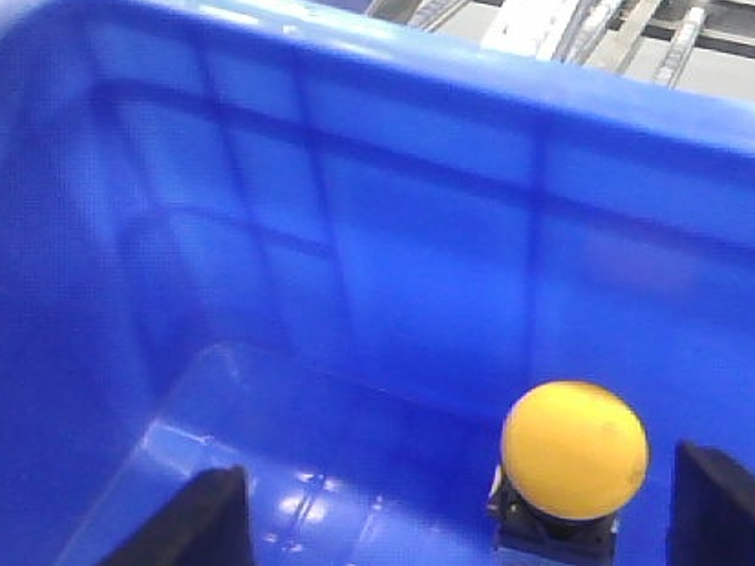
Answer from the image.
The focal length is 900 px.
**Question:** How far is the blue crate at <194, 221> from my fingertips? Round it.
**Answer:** 20 cm

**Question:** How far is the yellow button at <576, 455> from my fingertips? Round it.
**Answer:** 12 cm

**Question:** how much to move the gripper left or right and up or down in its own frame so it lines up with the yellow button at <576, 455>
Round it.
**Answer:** 3 cm right; 5 cm down

